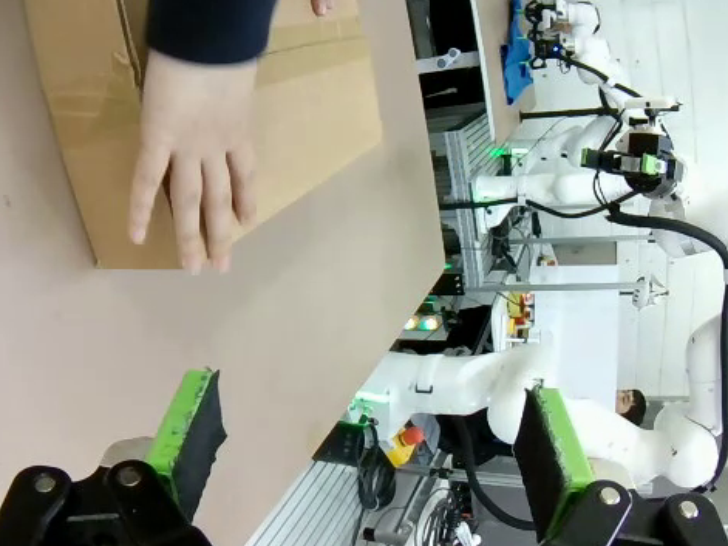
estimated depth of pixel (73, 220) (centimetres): 38.3
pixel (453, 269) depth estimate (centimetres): 211.1
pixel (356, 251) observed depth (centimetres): 81.1
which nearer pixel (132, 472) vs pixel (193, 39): pixel (132, 472)
